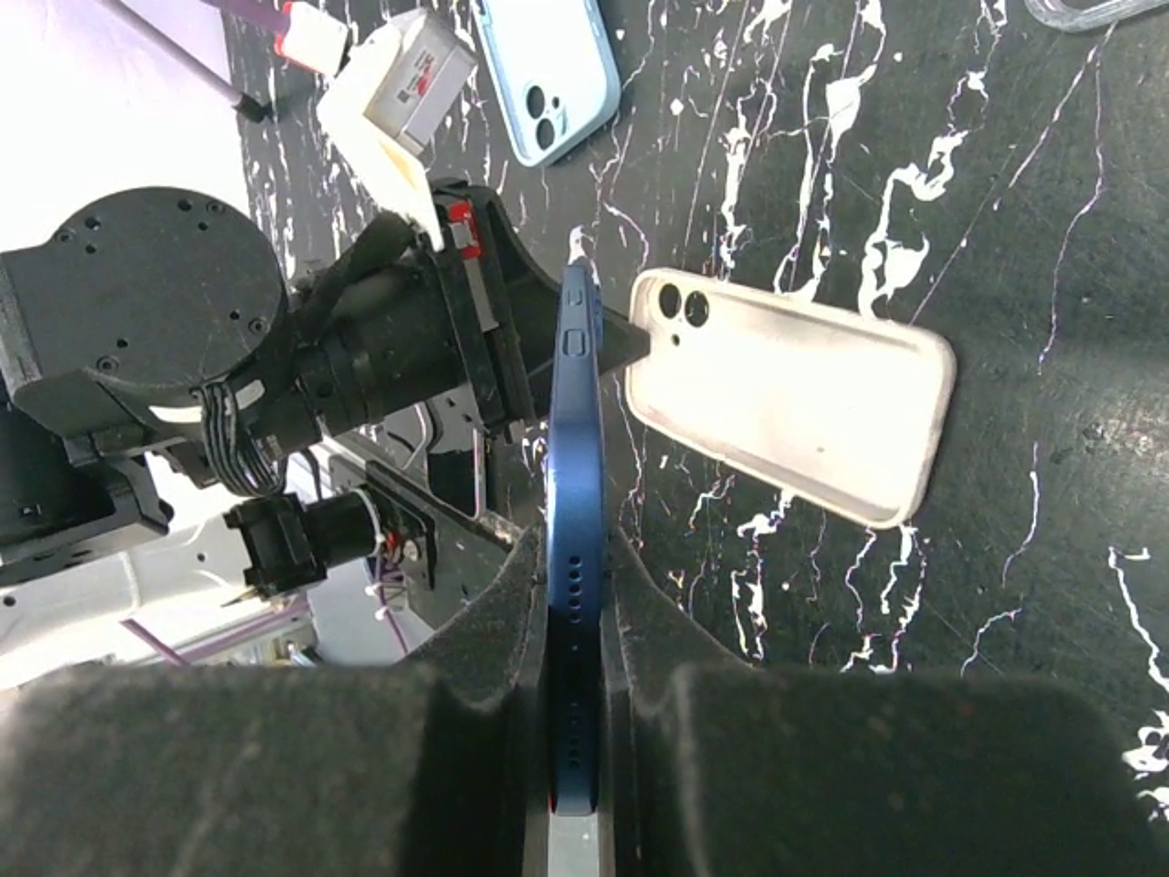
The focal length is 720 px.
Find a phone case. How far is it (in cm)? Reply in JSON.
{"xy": [822, 401], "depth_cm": 28.9}
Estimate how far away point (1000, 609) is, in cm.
25.5
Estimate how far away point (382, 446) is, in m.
0.633
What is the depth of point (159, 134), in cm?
70.9
